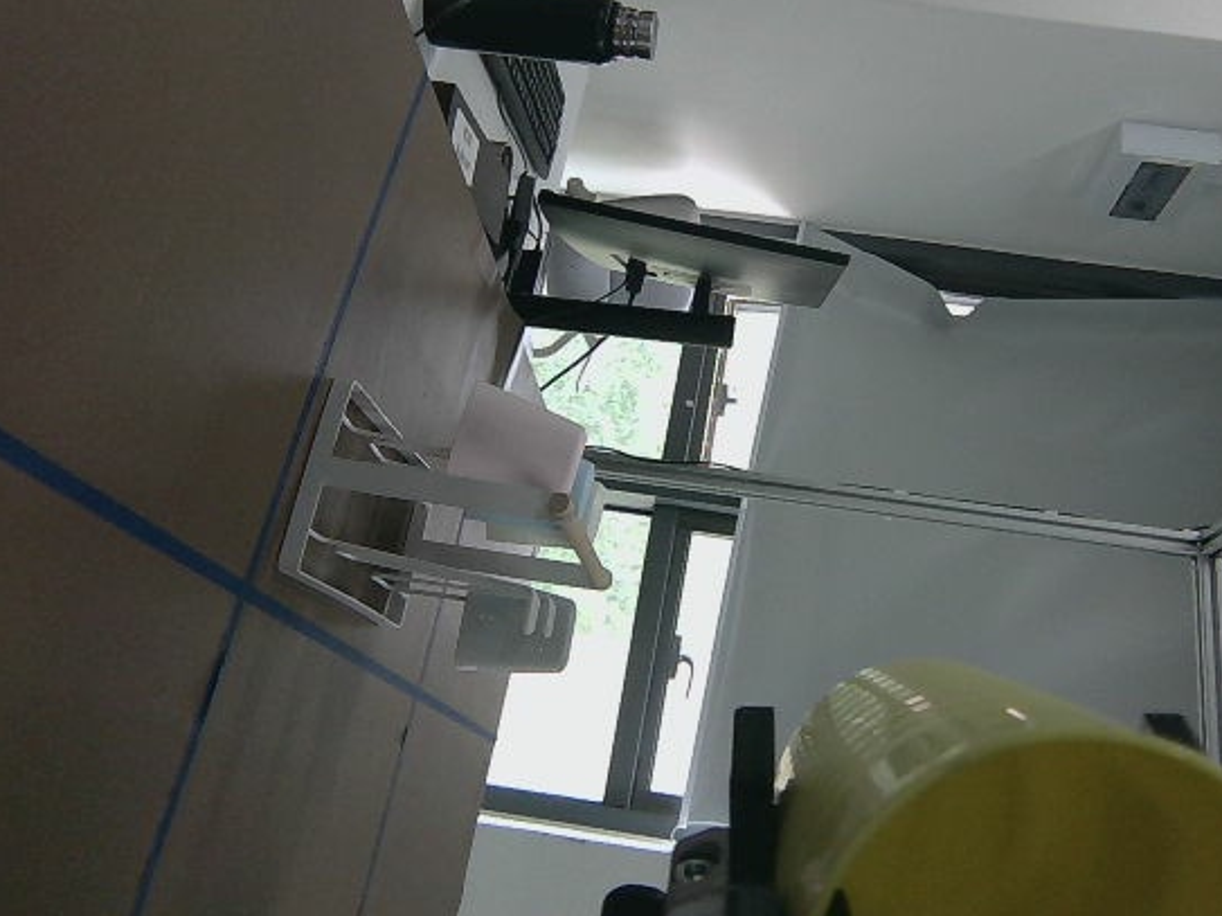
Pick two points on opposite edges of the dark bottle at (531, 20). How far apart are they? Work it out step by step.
True size ≈ 22.8 cm
Opposite edges: (425, 9), (655, 34)
Apparent size = sqrt((655 - 425)^2 + (34 - 9)^2) = 231 px
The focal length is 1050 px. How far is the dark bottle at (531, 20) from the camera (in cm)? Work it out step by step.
Depth = focal length * true size / apparent size = 1050 * 22.8 / 231 = 103.6 cm
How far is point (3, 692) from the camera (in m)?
0.420
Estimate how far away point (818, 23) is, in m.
2.366
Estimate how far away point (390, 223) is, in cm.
75.7
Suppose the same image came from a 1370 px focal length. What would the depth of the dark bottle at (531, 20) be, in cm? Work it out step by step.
Depth = focal length * true size / apparent size = 1370 * 22.8 / 231 = 135.2 cm
